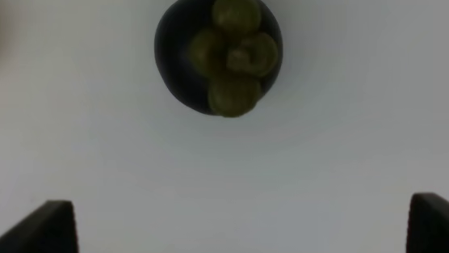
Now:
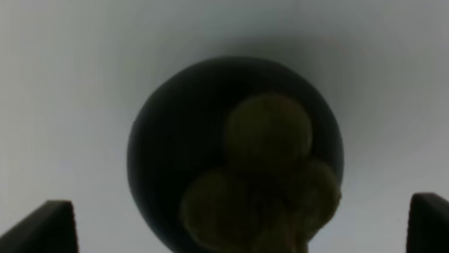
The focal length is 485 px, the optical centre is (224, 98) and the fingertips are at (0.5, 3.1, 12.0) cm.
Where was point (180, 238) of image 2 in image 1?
[181, 77]
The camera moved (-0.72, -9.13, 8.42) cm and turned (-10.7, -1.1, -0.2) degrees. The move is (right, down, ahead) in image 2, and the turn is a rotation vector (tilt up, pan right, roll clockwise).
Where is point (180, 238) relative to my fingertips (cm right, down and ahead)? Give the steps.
Match in image 1: (181, 77)
Lens distortion: small
Corrected for the turn = (181, 77) rotated by (10.7, 1.1, 0.2) degrees = (190, -16)
Disparity in y = -16 - 238 = -254 px
Pixels from centre = -16 - 98 = -114 px
Depth = (focal length * move down - pixels from centre * move ahead) / disparity = (485 * (-9.13) - (-114) * 8.42) / (-254) = (-4428.05 - (-959.88)) / (-254) = -3468.17 / (-254) = 13.7 cm
Right of the camera = (x - centre x) * depth / focal length = (180 - 224) * 13.7 / 485 = -1.2 cm
Down from the camera = (y - centre y) * depth / focal length = (238 - 98) * 13.7 / 485 = 4.0 cm
From the fingertips = (right, down, depth) - fingertips = (-1.2, 4.0, 13.7) - (0.5, 3.1, 12.0) = (-1.7, 0.9, 1.7) cm
Between the fingers? maybe
